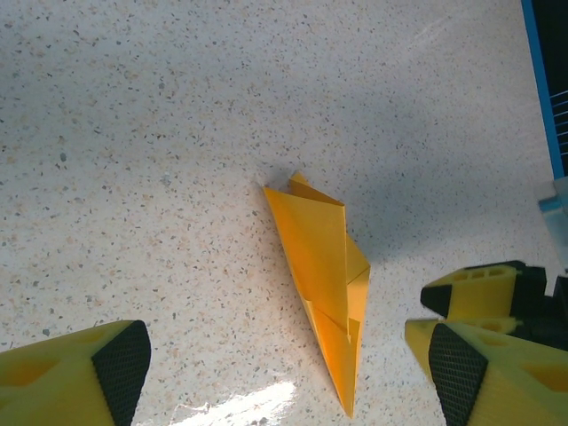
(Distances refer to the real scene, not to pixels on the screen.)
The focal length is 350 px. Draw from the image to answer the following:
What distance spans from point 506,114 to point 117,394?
24.48 inches

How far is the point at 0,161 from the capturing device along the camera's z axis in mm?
198

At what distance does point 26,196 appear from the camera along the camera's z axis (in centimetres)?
20.2

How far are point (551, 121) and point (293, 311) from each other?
64.7 cm

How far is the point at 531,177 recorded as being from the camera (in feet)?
1.781

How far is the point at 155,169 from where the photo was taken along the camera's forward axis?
0.244 metres

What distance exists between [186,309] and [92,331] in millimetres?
165

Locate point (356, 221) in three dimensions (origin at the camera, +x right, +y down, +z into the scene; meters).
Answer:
(0.070, 0.009, 0.335)

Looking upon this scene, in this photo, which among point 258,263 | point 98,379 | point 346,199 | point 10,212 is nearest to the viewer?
point 98,379

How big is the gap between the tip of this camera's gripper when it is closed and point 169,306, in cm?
16.6

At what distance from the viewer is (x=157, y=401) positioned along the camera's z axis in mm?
223

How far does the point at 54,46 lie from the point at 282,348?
26.7 cm

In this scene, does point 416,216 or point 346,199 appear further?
point 416,216

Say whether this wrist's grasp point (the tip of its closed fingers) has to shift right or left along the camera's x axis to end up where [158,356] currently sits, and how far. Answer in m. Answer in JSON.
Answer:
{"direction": "left", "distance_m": 0.084}

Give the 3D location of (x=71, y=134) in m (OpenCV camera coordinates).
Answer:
(-0.136, -0.050, 0.219)

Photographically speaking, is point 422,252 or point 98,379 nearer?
point 98,379

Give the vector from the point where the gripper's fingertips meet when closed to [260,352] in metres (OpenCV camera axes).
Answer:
(-0.019, 0.074, 0.172)

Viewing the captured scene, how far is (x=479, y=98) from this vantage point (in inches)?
19.38

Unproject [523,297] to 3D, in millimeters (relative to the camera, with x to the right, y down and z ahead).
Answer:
(153, 54, 219)

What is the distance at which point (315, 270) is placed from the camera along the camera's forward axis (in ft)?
0.864

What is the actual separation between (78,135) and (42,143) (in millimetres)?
21

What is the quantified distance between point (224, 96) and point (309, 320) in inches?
7.82

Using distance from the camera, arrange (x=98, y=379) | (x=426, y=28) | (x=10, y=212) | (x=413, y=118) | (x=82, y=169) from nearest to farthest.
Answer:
1. (x=98, y=379)
2. (x=10, y=212)
3. (x=82, y=169)
4. (x=413, y=118)
5. (x=426, y=28)

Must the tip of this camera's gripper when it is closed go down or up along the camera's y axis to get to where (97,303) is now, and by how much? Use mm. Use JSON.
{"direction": "down", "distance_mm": 22}

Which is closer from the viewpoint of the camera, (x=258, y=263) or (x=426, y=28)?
(x=258, y=263)

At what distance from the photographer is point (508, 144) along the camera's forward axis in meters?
0.518

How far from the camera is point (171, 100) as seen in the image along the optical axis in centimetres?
25.7
